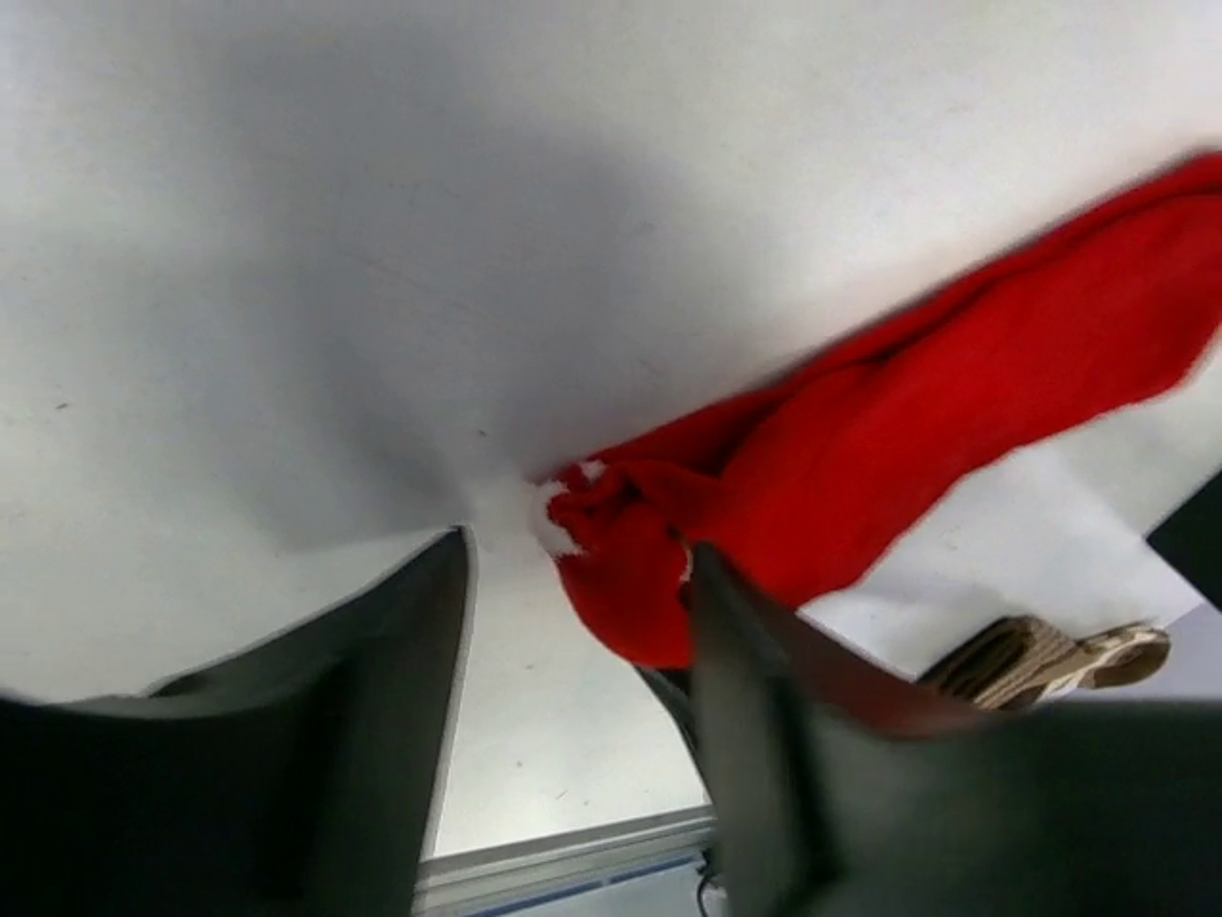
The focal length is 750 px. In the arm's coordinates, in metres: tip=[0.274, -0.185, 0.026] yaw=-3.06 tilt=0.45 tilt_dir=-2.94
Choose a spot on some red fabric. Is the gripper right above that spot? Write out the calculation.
Red fabric: at (804, 472)
Where the gripper would land: (561, 519)
Error right in the picture ≈ 0.054 m
Error up in the picture ≈ 0.000 m
Picture right, in the arm's axes = (cos(yaw), sin(yaw)) = (cos(-3.06), sin(-3.06)) = (-0.997, -0.082)
Picture up, in the arm's axes = (-sin(yaw), cos(yaw)) = (0.082, -0.997)
Move = error right * picture right + error up * picture up = 0.054 * (-0.997, -0.082) + 0.000 * (0.082, -0.997) = (-0.054, -0.004) m
Target = tip + move = (0.274, -0.185) + (-0.054, -0.004) = (0.220, -0.189) m
Length of the move = sqrt((-0.054)^2 + (-0.004)^2) = 0.054 m
Lined up (within 0.02 m)? 0.054 >= 0.02, so no
